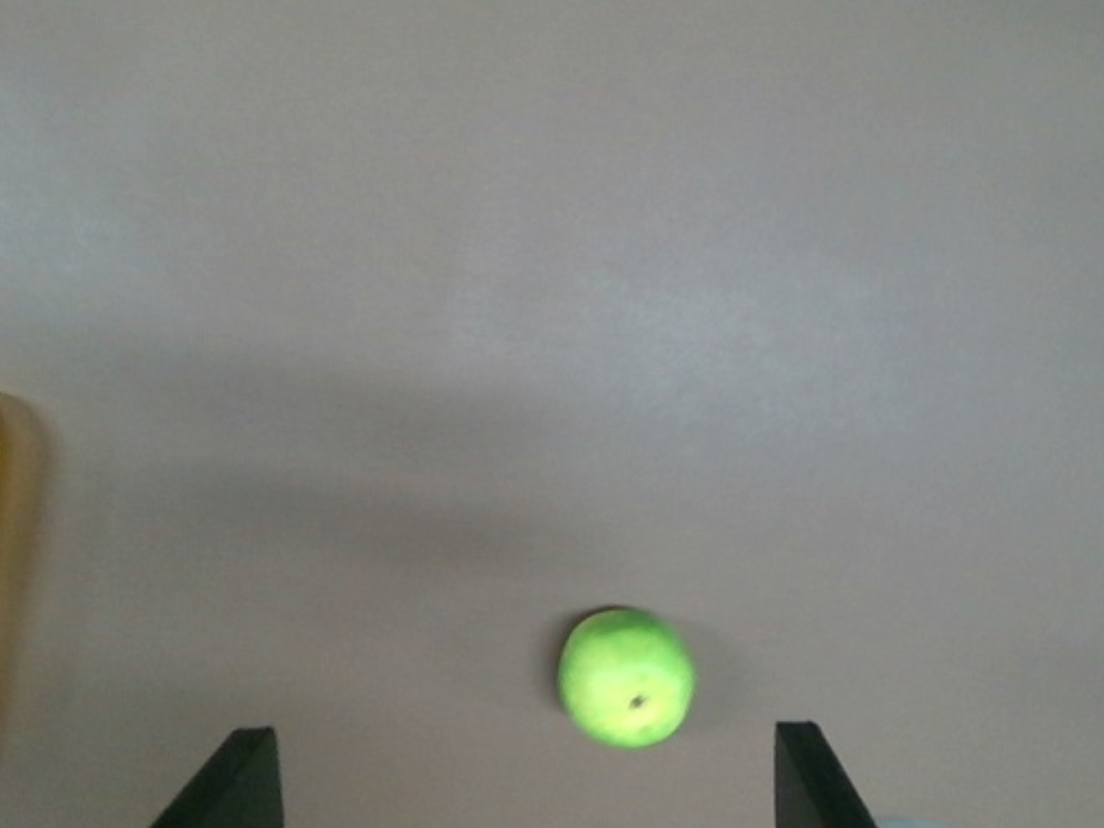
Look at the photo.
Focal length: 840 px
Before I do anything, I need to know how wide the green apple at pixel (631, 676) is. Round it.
approximately 0.08m

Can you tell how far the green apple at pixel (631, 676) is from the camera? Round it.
approximately 0.47m

